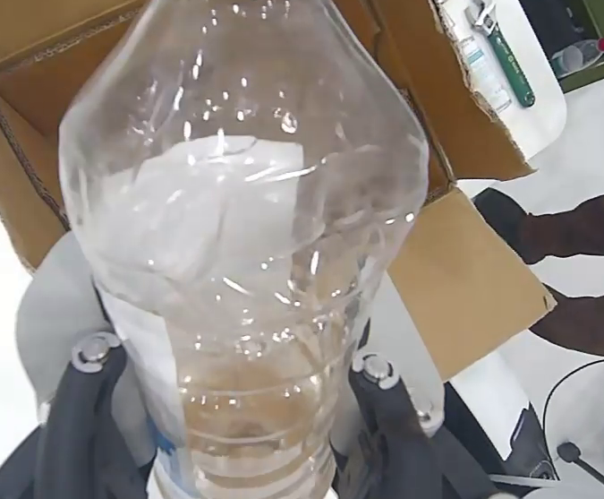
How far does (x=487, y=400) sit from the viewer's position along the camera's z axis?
0.887m

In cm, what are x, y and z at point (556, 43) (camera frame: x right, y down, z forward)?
(68.4, -55.5, 123.3)

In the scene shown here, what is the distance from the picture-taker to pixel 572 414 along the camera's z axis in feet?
4.677

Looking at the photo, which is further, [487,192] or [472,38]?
[487,192]

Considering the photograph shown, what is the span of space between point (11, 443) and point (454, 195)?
503 millimetres

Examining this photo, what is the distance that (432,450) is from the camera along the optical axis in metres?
0.081

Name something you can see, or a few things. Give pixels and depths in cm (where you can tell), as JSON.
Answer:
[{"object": "clear plastic bottle", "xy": [239, 173]}, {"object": "green-handled wrench", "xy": [505, 55], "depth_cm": 58.4}]

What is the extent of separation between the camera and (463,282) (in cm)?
32.9

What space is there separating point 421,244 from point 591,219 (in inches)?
35.48

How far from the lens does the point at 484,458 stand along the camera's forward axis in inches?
34.93

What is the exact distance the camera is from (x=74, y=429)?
71 millimetres

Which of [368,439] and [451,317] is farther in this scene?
[451,317]

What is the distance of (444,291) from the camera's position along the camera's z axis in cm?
32.5

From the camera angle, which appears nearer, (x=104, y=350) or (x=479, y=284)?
(x=104, y=350)

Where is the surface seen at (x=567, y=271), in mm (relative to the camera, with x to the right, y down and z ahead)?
(798, 66, 1381)

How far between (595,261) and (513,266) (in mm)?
1311

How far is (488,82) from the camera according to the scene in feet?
1.926
